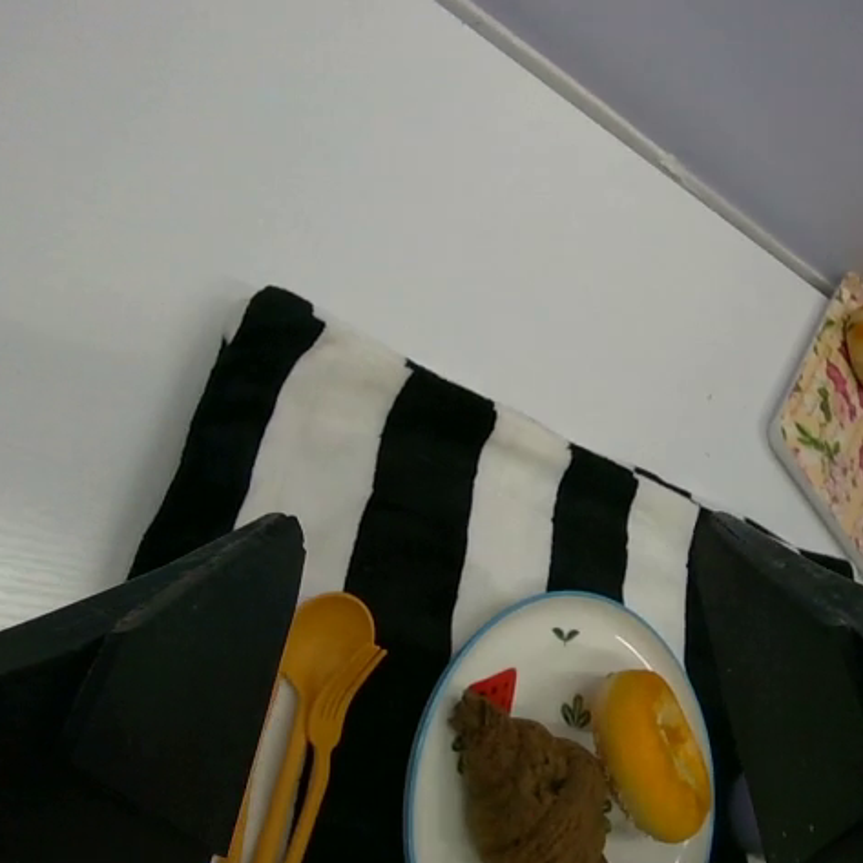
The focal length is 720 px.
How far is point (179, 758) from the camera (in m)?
0.097
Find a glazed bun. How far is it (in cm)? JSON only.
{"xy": [652, 752], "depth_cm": 33.6}
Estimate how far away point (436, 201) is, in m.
0.441
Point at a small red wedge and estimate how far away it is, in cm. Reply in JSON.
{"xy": [493, 690], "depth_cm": 36.2}
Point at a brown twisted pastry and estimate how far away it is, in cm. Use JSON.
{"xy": [530, 794], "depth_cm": 31.4}
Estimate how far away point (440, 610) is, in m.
0.358
